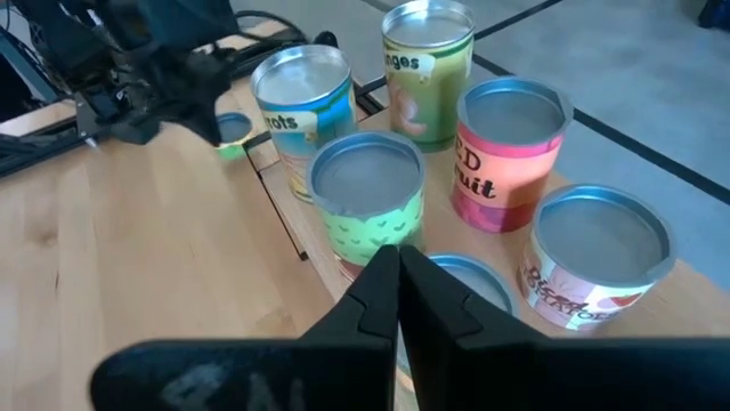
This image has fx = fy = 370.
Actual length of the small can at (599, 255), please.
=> 3.2 in
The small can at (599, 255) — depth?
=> 7.4 in
